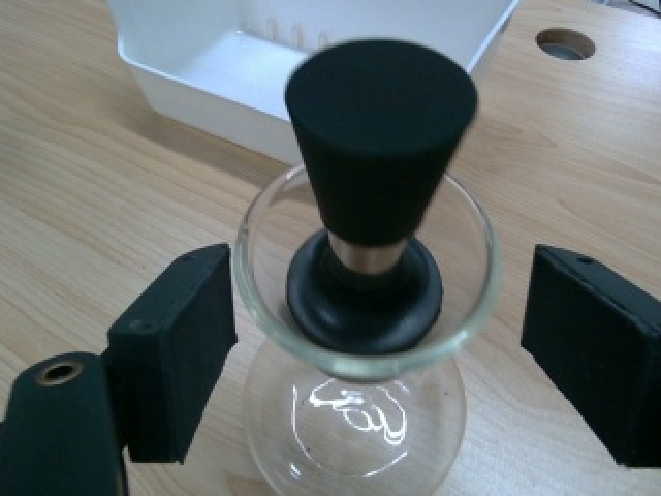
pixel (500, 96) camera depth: 34.2 centimeters
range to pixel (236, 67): 35.9 centimeters
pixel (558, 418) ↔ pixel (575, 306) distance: 15.3 centimeters
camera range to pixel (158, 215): 27.9 centimeters
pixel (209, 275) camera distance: 8.7 centimeters
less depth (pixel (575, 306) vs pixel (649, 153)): pixel (575, 306)
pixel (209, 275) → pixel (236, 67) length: 31.4 centimeters
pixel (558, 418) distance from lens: 20.6 centimeters
